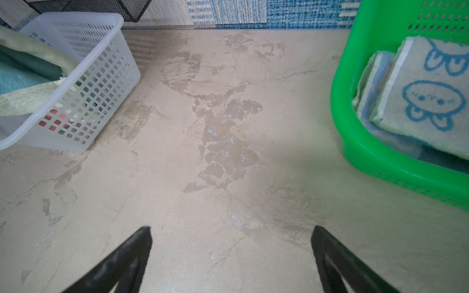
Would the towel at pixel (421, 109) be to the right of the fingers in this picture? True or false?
True.

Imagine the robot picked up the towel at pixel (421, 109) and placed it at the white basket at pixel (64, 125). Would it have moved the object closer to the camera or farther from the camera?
Farther.

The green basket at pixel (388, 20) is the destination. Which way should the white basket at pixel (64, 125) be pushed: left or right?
Right.

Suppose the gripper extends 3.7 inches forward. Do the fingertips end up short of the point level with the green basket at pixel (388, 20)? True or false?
True.

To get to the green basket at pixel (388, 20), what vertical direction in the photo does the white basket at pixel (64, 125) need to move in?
Up.

